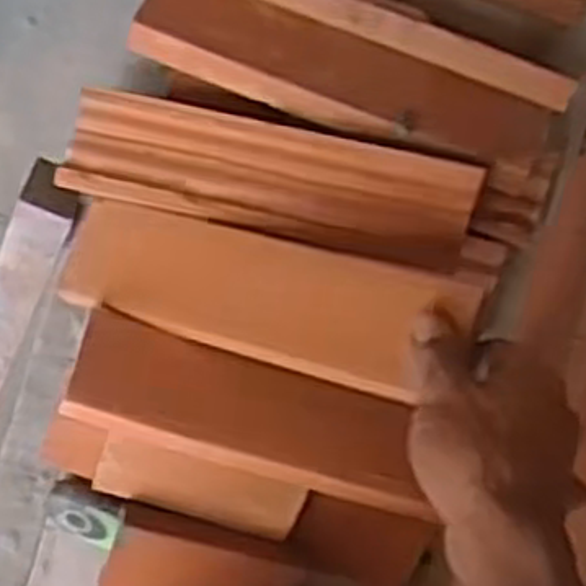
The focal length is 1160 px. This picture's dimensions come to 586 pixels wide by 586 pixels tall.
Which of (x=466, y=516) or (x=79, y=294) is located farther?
(x=79, y=294)

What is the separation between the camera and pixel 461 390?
49.5 cm

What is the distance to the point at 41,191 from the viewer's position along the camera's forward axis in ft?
2.204

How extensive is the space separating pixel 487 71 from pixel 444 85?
27mm

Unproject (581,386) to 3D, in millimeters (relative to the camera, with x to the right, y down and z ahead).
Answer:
(298, 96, 1226)

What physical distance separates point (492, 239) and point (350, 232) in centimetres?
9.9

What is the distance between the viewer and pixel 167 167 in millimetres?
632

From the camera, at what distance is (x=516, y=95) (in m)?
0.640

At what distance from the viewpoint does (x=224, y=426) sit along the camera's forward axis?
0.600m

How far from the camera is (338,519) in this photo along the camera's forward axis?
645 mm

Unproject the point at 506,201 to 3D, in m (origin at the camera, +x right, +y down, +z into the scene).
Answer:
(0.123, -0.053, 0.679)

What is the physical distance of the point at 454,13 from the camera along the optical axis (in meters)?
0.672

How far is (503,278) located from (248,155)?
6.70 inches

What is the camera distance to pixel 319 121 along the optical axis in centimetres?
62.4

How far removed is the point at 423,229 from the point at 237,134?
11.3cm

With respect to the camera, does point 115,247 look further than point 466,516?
Yes

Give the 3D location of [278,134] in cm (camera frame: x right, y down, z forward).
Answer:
(-0.8, -8.6, 62.9)

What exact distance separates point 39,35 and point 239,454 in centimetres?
115.8

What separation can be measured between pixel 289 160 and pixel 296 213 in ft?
0.094

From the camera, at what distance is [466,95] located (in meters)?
0.651

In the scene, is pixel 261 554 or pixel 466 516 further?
pixel 261 554
